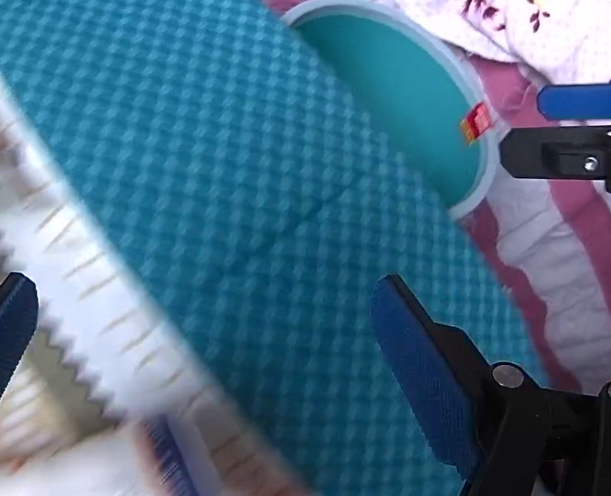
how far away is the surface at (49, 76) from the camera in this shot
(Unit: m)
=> 0.208 meters.
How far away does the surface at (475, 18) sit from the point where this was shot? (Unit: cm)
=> 44.8 centimeters.
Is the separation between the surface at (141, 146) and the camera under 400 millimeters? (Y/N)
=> Y.
